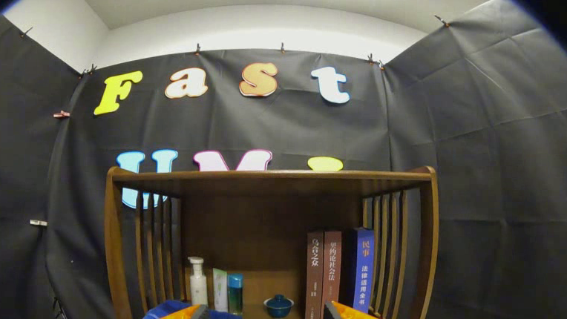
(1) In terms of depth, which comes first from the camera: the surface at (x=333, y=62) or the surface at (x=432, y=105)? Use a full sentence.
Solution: In the comparison between the surface at (x=333, y=62) and the surface at (x=432, y=105), the closer to the camera is the surface at (x=432, y=105).
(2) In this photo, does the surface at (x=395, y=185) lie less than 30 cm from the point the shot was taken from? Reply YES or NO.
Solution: NO
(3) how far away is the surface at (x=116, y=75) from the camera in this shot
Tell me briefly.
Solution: The surface at (x=116, y=75) is at a depth of 114.7 cm.
